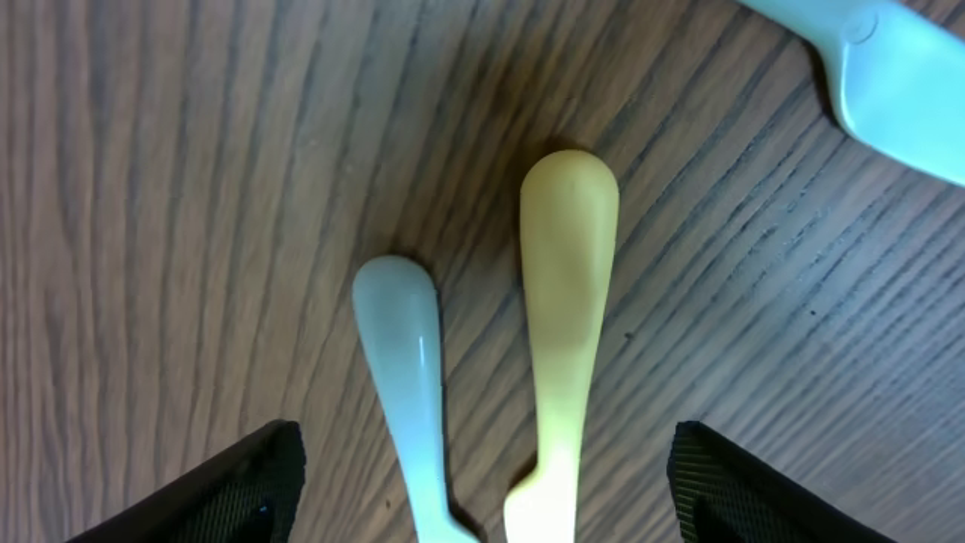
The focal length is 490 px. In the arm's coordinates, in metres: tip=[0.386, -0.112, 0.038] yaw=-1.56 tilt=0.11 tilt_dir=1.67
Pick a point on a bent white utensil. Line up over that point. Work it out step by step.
Bent white utensil: at (394, 291)
Going straight down, the gripper lands at: (495, 326)
Error right in the image: about -0.026 m
Error up in the image: about 0.013 m
Image right, in the arm's axes = (cos(yaw), sin(yaw)) = (cos(-1.56), sin(-1.56)) = (0.011, -1.000)
Image up, in the arm's axes = (-sin(yaw), cos(yaw)) = (1.000, 0.011)
Move = error right * image right + error up * image up = -0.026 * (0.011, -1.000) + 0.013 * (1.000, 0.011) = (0.013, 0.026) m
New position = tip + move = (0.386, -0.112) + (0.013, 0.026) = (0.399, -0.086) m
Length of the move = sqrt(0.013^2 + 0.026^2) = 0.029 m
Lined up before moving (within 0.02 m)? 0.029 >= 0.02, so no
